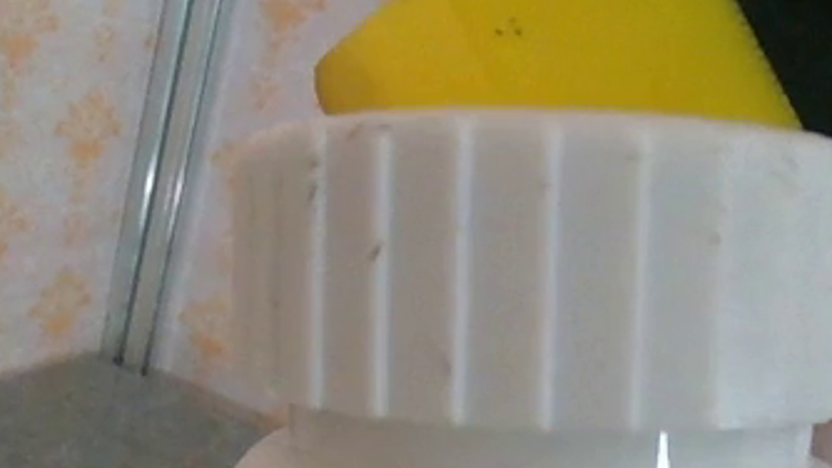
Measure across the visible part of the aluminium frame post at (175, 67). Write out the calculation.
True size ≈ 4.4 cm
Opposite edges: (152, 63), (218, 76)
Apparent size = √((218 - 152)² + (76 - 63)²) = 67 px
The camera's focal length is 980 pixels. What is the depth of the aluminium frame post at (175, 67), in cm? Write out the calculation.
Depth = focal length · true size / apparent size = 980 · 4.4 / 67 = 64.4 cm
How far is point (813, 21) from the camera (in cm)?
13.1
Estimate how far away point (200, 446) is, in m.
0.62
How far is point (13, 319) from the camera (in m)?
0.64
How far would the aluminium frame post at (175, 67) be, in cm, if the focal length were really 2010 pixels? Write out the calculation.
Depth = focal length · true size / apparent size = 2010 · 4.4 / 67 = 132.0 cm
